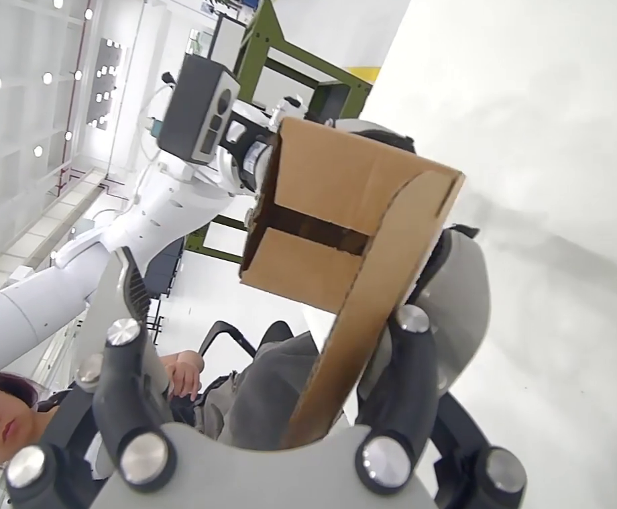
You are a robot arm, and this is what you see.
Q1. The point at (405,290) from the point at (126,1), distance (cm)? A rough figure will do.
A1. Looks like 718 cm.

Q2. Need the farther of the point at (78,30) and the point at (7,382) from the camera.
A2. The point at (78,30) is the more distant one.

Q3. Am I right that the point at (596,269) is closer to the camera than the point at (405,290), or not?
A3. no

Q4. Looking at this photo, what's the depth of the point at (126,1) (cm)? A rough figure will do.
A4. Its depth is about 481 cm.

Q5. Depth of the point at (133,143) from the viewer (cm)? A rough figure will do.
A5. I'd estimate 569 cm.

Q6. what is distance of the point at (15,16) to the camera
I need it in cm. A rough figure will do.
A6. Approximately 364 cm.

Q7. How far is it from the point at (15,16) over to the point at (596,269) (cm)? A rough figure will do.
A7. Roughly 644 cm in a straight line.

